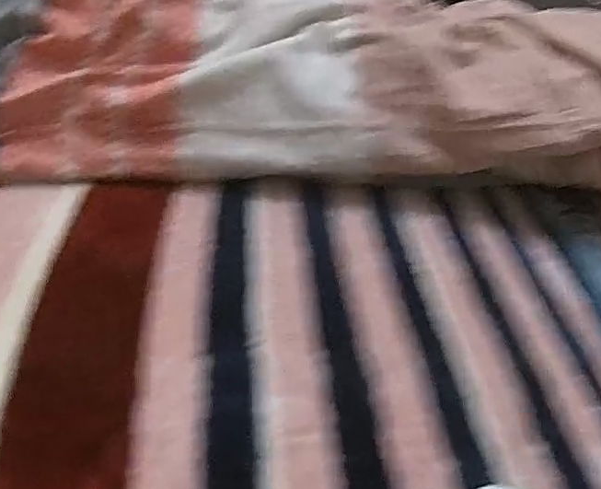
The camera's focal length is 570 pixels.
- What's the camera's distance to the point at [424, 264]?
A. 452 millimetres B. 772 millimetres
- A
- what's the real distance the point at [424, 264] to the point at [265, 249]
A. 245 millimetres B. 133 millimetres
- B
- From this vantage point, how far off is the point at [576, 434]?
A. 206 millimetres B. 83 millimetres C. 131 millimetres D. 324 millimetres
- D
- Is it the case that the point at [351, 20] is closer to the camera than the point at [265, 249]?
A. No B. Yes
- A
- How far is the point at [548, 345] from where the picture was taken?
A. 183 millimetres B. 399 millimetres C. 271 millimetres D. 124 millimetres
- B
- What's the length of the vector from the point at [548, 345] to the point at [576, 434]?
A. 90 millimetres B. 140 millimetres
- A
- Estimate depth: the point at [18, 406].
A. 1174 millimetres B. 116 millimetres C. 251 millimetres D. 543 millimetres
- C
